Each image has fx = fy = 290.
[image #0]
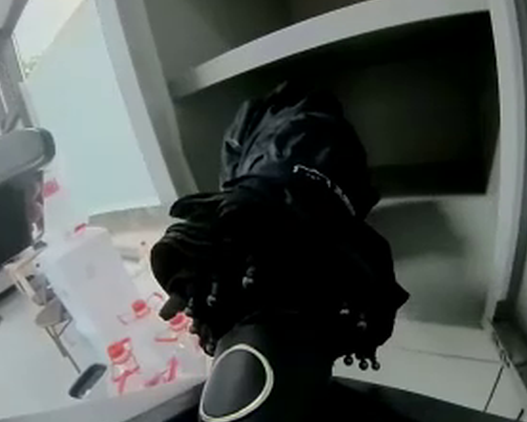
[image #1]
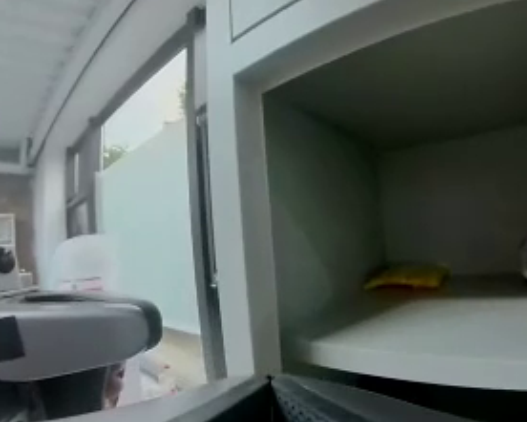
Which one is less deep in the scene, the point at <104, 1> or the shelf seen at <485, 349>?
shelf seen at <485, 349>
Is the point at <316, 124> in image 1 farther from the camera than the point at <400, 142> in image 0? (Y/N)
N
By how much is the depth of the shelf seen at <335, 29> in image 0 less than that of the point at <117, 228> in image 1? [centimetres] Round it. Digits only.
201
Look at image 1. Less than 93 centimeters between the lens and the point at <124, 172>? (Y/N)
N
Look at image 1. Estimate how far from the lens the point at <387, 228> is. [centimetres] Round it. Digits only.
52
